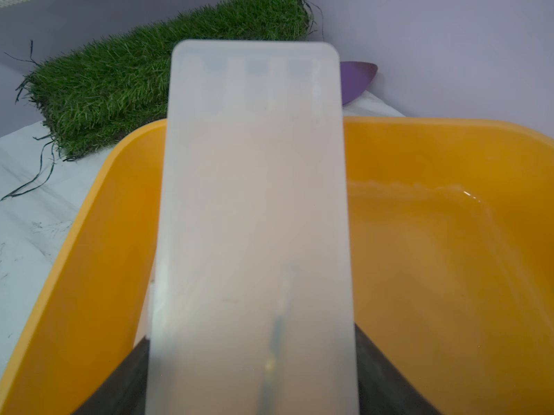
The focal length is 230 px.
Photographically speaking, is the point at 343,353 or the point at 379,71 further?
the point at 379,71

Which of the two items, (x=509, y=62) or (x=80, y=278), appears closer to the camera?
(x=80, y=278)

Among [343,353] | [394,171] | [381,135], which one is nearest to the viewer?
[343,353]

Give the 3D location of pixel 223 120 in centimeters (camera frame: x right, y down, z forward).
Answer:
(-2.3, -3.4, 9.3)

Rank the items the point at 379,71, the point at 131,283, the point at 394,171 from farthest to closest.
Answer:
1. the point at 379,71
2. the point at 394,171
3. the point at 131,283

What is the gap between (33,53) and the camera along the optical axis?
25.3 centimetres

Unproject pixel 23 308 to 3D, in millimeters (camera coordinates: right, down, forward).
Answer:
(-218, 81, 177)

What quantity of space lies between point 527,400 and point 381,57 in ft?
1.180

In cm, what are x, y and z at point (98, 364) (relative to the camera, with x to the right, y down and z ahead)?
(-11.7, 9.6, 14.1)

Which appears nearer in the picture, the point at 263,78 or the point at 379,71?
the point at 263,78

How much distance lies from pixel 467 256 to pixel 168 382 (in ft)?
0.835

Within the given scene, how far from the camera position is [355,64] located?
1.122 feet

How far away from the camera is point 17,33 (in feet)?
0.784

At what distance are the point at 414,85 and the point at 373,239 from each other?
224 mm

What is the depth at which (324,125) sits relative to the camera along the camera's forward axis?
99mm

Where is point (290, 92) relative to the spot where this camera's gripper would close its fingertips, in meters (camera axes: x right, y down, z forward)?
(0.016, -0.094, 0.003)

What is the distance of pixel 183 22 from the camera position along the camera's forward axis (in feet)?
0.857

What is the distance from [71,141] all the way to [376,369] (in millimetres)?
341

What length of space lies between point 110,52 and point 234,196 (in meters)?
0.267

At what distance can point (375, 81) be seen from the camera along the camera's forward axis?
366 millimetres

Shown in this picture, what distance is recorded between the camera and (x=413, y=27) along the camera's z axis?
0.298 m

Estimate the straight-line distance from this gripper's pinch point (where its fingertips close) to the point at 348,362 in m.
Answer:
0.037

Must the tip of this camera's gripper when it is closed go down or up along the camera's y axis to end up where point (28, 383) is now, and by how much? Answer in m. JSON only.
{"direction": "down", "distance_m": 0.035}

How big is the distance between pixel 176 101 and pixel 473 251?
0.876 ft

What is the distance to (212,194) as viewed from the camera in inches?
3.47

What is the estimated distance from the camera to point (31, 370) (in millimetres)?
107

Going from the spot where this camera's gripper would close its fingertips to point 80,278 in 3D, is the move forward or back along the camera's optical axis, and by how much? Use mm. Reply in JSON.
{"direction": "forward", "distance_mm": 41}
